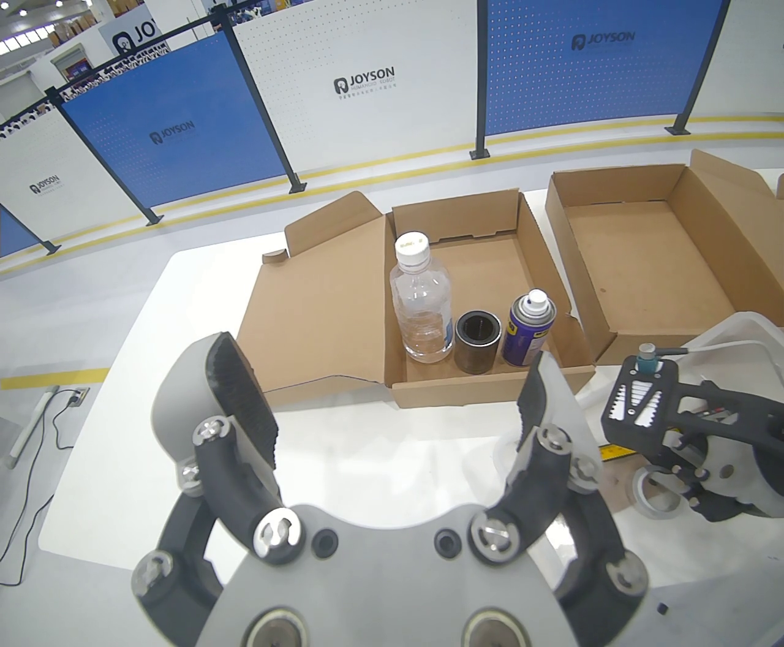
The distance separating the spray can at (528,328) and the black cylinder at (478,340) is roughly 2 inches.
